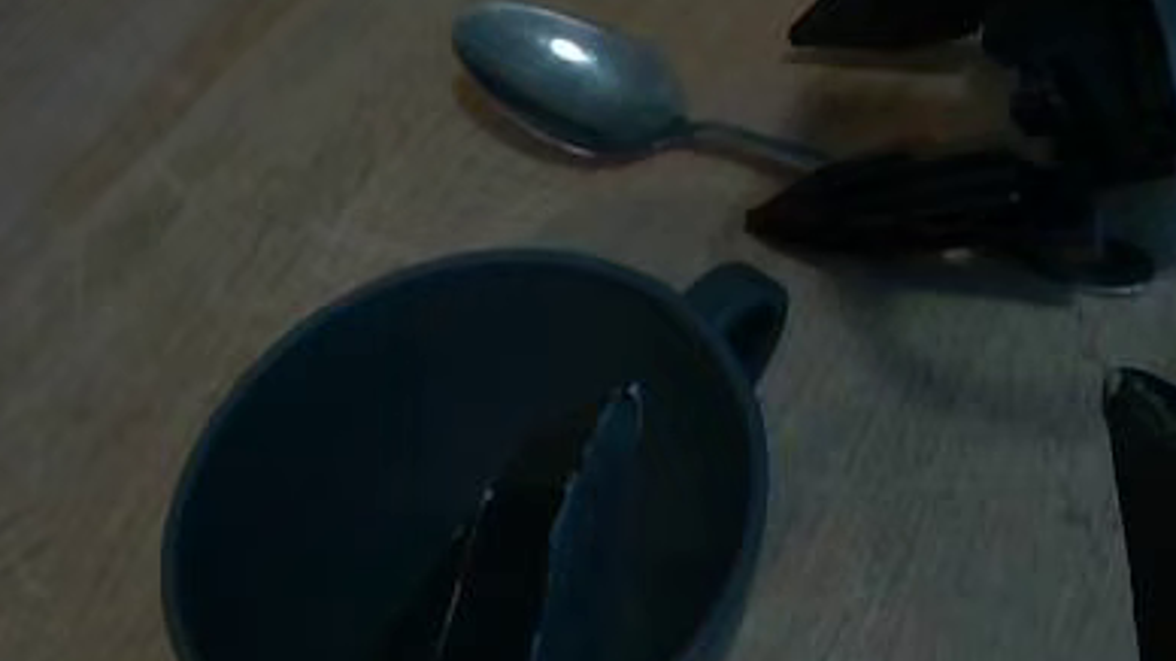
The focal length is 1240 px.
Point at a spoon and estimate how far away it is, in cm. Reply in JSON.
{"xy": [592, 89], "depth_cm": 31.3}
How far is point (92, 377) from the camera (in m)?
0.29
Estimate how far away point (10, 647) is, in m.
0.25
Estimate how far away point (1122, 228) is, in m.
0.30
